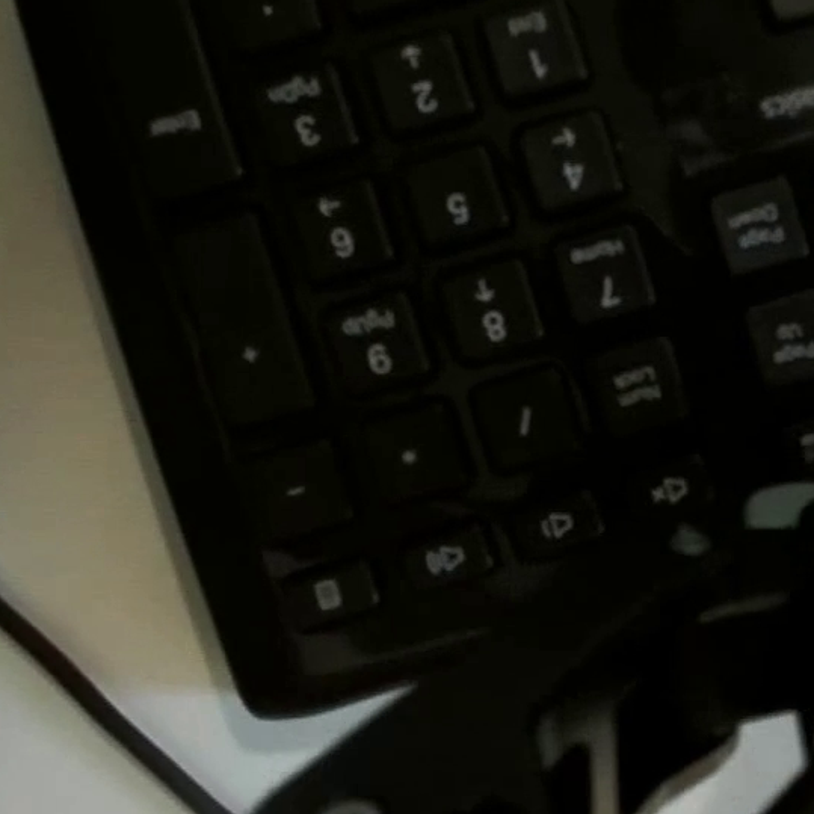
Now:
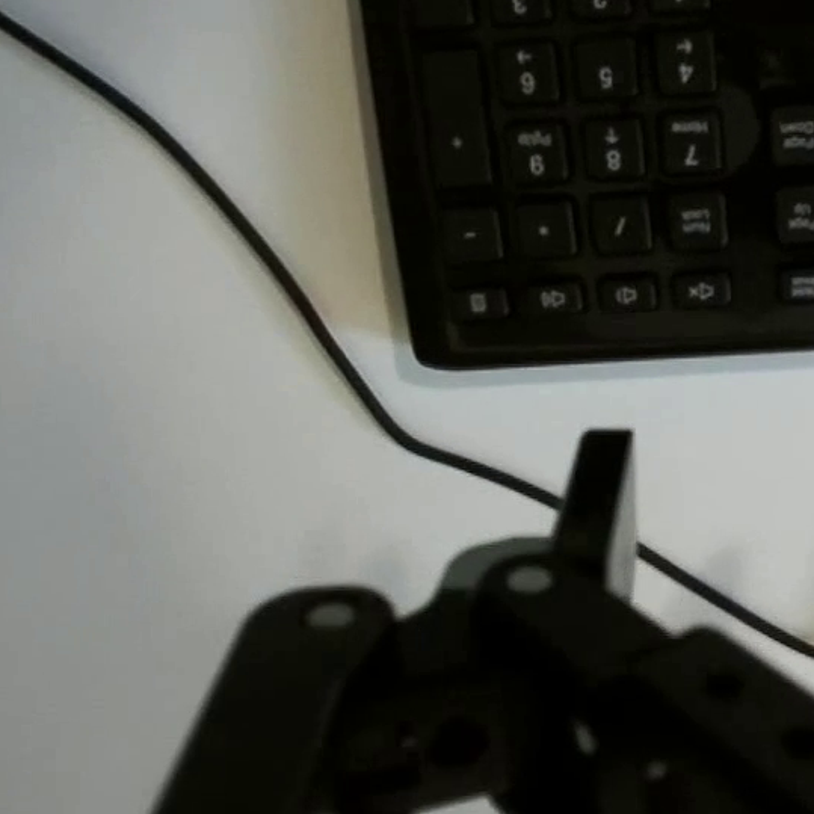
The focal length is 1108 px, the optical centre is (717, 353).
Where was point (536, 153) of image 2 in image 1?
[375, 342]
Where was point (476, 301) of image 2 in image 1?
[324, 592]
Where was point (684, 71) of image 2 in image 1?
[572, 174]
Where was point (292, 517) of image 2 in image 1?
out of view
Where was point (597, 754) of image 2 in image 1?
on the gripper
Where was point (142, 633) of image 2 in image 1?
out of view
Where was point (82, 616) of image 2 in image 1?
out of view
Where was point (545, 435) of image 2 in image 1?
hidden
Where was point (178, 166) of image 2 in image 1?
out of view
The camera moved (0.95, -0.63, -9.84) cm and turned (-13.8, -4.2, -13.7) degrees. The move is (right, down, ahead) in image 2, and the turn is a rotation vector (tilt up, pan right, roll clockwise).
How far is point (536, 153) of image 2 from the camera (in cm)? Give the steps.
In image 1: (375, 342)
Lens distortion: small
Without the rotation = (375, 342) rotated by (13.8, 4.2, 13.7) degrees = (495, 0)
Shift in y = 0 - 153 = -153 px
Pixels from centre = 0 - 353 = -353 px
Depth = (focal length · move down - pixels from centre · move ahead) / shift = (1108 · (-0.63) - (-353) · (-9.84)) / (-153) = (-698.04 - 3473.52) / (-153) = -4171.56 / (-153) = 27.3 cm
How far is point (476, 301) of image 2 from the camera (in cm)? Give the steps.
In image 1: (324, 592)
Lens distortion: small
Without the rotation = (324, 592) rotated by (13.8, 4.2, 13.7) degrees = (405, 235)
Shift in x = 405 - 476 = -71 px
Pixels from centre = 405 - 717 = -312 px
Depth = (focal length · move right - pixels from centre · move ahead) / shift = (1108 · 0.95 - (-312) · (-9.84)) / (-71) = (1052.6 - 3070.08) / (-71) = -2017.48 / (-71) = 28.4 cm
